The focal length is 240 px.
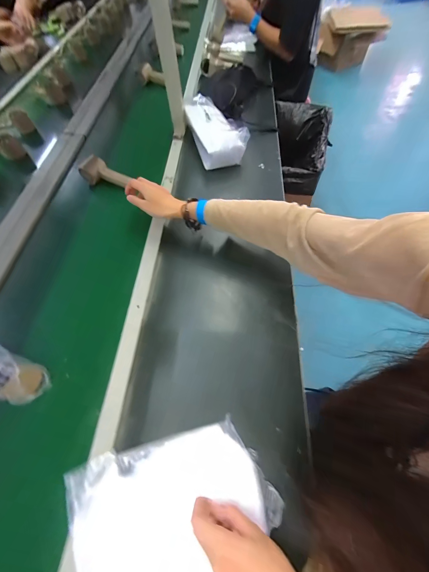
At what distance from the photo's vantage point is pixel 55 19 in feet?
4.018

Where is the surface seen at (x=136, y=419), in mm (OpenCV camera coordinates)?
(-135, 231, 417)

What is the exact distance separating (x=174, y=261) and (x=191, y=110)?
19.91 inches

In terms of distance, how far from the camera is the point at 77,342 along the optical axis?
0.488 meters

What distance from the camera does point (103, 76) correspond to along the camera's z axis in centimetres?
107.1

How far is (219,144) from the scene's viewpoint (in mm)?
650

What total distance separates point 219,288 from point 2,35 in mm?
1451

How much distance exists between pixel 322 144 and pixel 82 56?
110.8 cm

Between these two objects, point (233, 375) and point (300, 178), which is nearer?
point (233, 375)

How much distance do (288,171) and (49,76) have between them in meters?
1.003

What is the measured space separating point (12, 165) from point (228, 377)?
3.303ft

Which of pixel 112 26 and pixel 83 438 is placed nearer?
pixel 83 438

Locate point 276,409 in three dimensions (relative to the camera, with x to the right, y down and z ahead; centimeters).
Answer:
(12.6, 24.8, 48.6)

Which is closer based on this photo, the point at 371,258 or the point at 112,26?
the point at 371,258

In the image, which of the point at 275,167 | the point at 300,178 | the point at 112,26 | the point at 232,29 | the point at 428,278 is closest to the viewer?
the point at 428,278

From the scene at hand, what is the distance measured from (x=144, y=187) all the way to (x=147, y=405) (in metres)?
0.441

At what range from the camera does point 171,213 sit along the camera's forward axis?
0.502m

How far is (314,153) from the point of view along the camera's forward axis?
36.62 inches

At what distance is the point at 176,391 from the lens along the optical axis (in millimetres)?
489

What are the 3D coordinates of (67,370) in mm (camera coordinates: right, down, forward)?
(-277, 159, 453)

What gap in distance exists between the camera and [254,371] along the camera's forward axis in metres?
0.521

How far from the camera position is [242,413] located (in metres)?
0.488

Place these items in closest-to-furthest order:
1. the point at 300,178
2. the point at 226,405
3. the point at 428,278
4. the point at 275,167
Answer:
1. the point at 428,278
2. the point at 226,405
3. the point at 275,167
4. the point at 300,178
